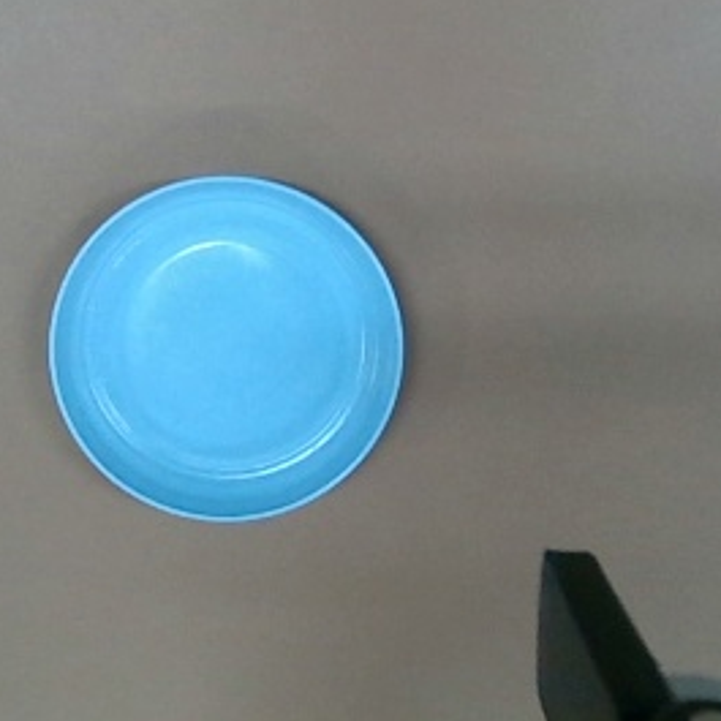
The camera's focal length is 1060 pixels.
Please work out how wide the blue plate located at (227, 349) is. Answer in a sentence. The span of the blue plate located at (227, 349) from edge to edge is 203 millimeters.
